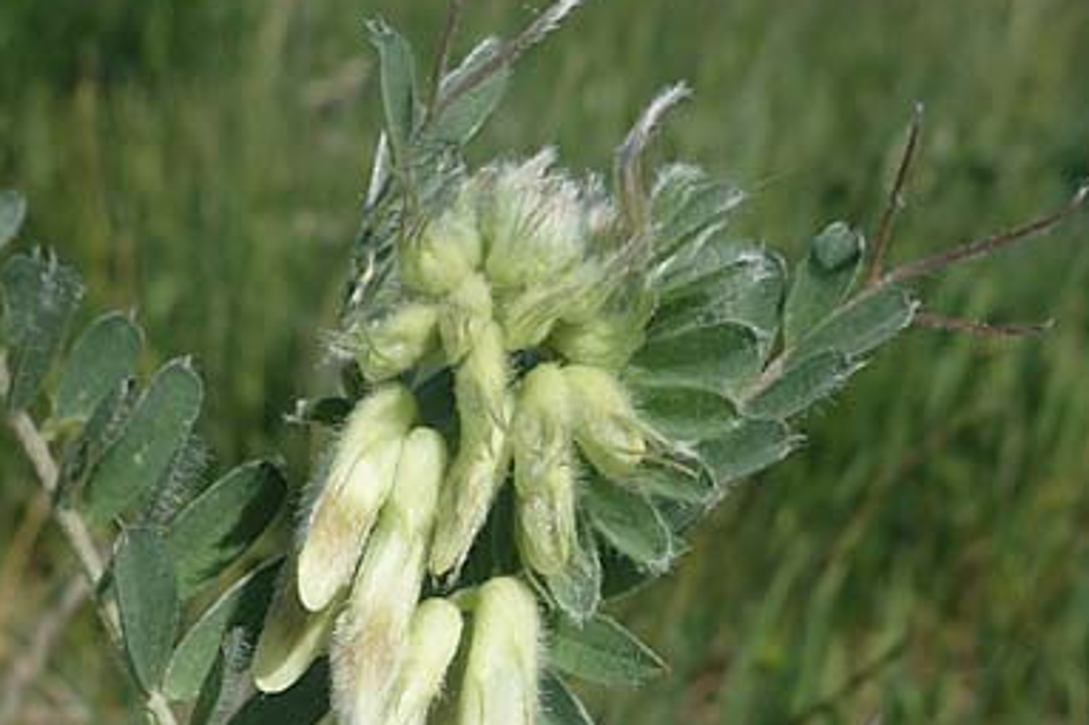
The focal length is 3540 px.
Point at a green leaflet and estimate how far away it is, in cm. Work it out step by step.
Location: (146, 442)
Edge pixels: (98, 521), (191, 365)
Size in the image = √((191 − 98)² + (521 − 365)²) = 182 px
True size ≈ 1.1 cm
Distance from the camera = focal length × true size ÷ size in the image = 3540 × 1.1 ÷ 182 = 21.4 cm
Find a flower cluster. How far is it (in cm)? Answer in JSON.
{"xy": [419, 541], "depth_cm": 18.5}
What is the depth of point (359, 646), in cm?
18.4
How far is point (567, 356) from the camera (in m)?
0.187
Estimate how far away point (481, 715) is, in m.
0.189
